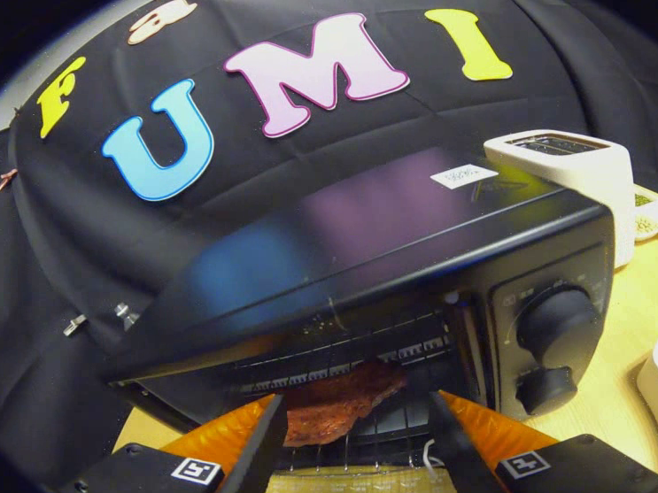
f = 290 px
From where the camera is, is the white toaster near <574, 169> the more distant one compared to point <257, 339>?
yep
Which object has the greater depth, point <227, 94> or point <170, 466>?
point <227, 94>
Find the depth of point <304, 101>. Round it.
23 inches
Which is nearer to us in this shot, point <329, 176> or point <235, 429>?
point <235, 429>
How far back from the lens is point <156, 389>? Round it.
7 inches
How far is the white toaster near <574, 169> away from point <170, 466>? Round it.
13 inches
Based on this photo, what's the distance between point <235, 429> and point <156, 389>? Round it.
5 inches
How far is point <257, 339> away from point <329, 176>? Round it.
23 inches
